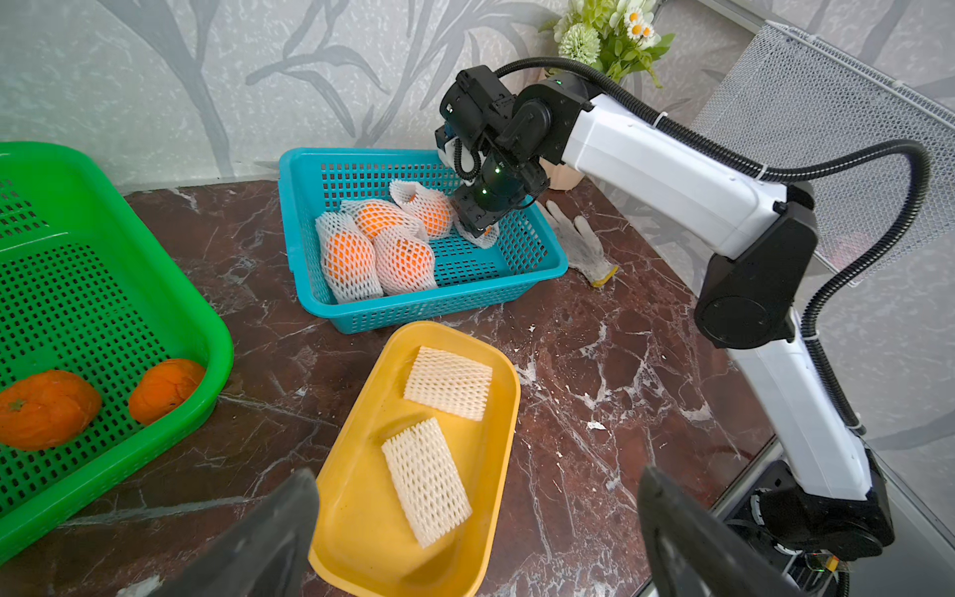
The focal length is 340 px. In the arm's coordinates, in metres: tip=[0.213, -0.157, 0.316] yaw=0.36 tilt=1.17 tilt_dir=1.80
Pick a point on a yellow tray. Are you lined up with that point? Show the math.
Yellow tray: pixel (366, 556)
Where the gripper would land, going straight down: (388, 557)
Offset right in the picture: about -0.021 m
Offset up in the picture: about 0.000 m
Picture right, in the arm's axes = (cos(yaw), sin(yaw)) = (cos(0.36), sin(0.36)) = (0.936, 0.352)
Picture up, in the arm's axes = (-sin(yaw), cos(yaw)) = (-0.352, 0.936)
Move = offset right * picture right + offset up * picture up = -0.021 * (0.936, 0.352) + 0.000 * (-0.352, 0.936) = (-0.020, -0.007) m
Target = tip + move = (0.213, -0.157) + (-0.020, -0.007) = (0.193, -0.164) m
Distance to move = sqrt((-0.020)^2 + (-0.007)^2) = 0.021 m
Lined up (within 0.02 m)? 0.021 >= 0.02, so no
